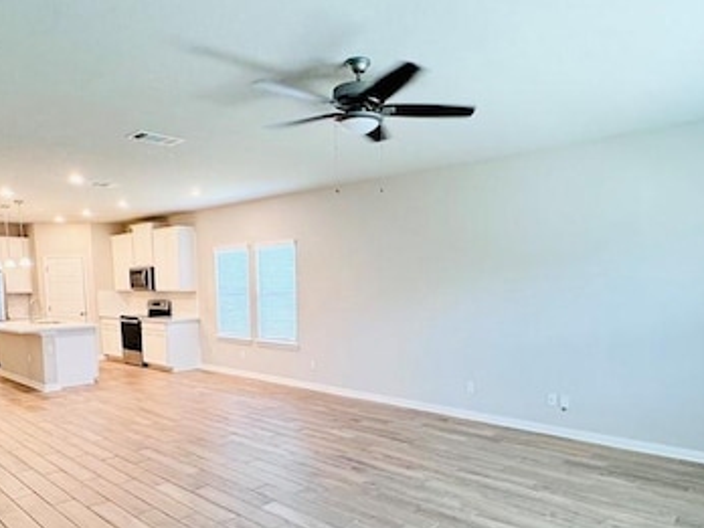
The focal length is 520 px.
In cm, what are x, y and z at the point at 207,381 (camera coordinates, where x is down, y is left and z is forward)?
(177, 214, 752)

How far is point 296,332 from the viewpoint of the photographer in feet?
23.6

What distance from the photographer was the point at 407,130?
14.2 feet

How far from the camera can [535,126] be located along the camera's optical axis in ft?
14.0

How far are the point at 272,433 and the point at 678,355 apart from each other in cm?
354

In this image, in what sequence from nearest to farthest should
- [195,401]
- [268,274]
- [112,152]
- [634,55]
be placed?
[634,55] → [112,152] → [195,401] → [268,274]

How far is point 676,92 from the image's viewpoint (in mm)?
3575

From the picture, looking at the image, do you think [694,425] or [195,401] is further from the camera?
[195,401]

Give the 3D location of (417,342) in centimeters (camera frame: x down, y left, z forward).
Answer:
(92, -73, 582)

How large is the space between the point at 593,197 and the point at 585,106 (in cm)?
111

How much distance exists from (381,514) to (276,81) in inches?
106

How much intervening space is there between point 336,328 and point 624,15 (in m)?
4.75

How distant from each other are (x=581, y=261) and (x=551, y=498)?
2.20 metres

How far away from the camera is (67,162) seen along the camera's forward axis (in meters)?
5.10

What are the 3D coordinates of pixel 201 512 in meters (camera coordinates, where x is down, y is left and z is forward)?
(1.57, 0.95, 3.08)

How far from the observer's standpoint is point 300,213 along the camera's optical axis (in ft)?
23.5

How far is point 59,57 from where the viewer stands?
287 centimetres

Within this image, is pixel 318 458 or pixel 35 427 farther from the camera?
pixel 35 427

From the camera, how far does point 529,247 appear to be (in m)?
5.04

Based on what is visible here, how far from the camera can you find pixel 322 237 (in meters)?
6.87

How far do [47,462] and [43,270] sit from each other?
6550 mm

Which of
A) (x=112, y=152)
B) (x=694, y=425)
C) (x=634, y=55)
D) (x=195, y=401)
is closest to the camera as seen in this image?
(x=634, y=55)

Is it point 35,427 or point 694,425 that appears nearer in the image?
point 694,425
